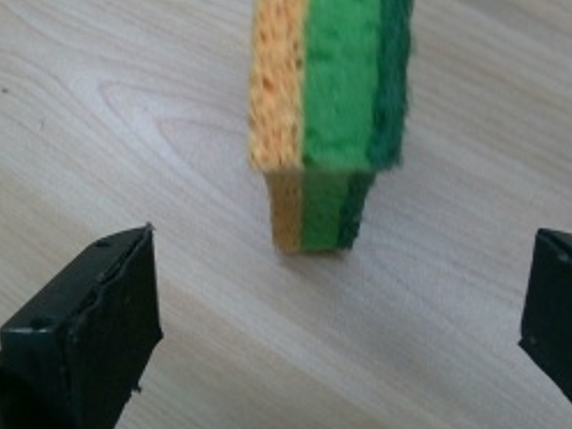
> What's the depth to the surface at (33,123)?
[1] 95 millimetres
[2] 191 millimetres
2
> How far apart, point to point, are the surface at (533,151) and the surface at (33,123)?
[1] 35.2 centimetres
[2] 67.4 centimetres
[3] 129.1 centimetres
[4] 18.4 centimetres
4
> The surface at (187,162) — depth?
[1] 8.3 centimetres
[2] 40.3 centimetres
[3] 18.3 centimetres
3
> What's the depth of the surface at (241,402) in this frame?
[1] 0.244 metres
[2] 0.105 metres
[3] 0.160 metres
3
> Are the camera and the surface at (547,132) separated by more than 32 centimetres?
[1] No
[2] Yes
1
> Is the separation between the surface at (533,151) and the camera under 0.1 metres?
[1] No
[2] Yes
1
